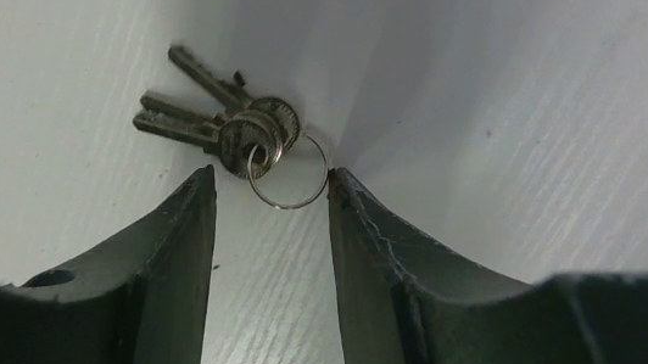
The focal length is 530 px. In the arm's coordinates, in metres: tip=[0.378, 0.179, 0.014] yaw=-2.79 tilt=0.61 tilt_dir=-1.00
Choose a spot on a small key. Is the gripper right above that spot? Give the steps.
Small key: pixel (227, 91)
Where the gripper would land: (273, 171)
Offset right in the picture ≈ -0.014 m
Offset up in the picture ≈ 0.023 m
Picture right, in the arm's axes = (cos(yaw), sin(yaw)) = (cos(-2.79), sin(-2.79)) = (-0.939, -0.344)
Picture up, in the arm's axes = (-sin(yaw), cos(yaw)) = (0.344, -0.939)
Move = offset right · picture right + offset up · picture up = -0.014 · (-0.939, -0.344) + 0.023 · (0.344, -0.939) = (0.021, -0.017) m
Target = tip + move = (0.378, 0.179) + (0.021, -0.017) = (0.399, 0.162) m
Length of the move = √(0.021² + (-0.017)²) = 0.027 m
Lined up (within 0.02 m)? 0.027 ≥ 0.02, so no
